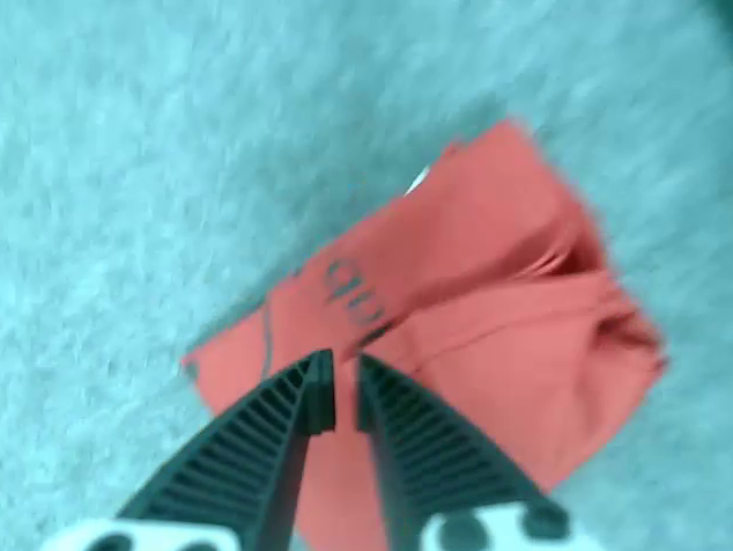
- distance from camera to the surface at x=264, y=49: 24 centimeters
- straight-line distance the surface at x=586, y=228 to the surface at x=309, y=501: 16 centimeters
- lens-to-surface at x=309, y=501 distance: 22 centimeters
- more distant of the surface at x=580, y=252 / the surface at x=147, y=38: the surface at x=147, y=38
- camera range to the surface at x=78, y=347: 24 centimeters
